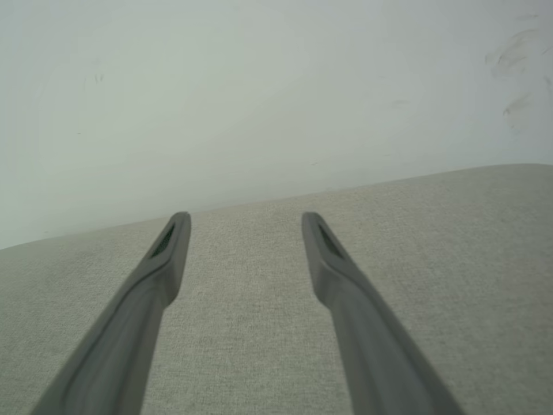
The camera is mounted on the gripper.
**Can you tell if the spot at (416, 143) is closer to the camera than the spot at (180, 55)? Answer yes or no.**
no

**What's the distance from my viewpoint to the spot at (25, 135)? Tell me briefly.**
The spot at (25, 135) sits 0.582 meters from the camera.

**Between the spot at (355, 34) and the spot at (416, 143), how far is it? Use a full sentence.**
As the crow flies, the spot at (416, 143) to the spot at (355, 34) is 0.238 meters.

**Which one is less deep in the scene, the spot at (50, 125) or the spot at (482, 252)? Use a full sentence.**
Of the spot at (50, 125) and the spot at (482, 252), the shallower in depth is the spot at (482, 252).

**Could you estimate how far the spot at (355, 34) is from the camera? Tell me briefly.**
The spot at (355, 34) is at a depth of 0.488 meters.

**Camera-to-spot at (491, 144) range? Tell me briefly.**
The spot at (491, 144) sits 0.580 meters from the camera.

